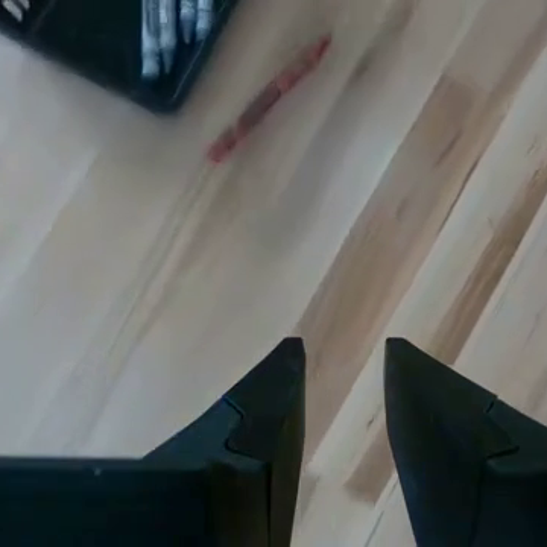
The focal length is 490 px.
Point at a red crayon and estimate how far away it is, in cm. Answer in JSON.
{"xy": [303, 67], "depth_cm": 26.7}
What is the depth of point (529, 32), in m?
0.283
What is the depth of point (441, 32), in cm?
27.6
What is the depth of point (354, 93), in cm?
27.0
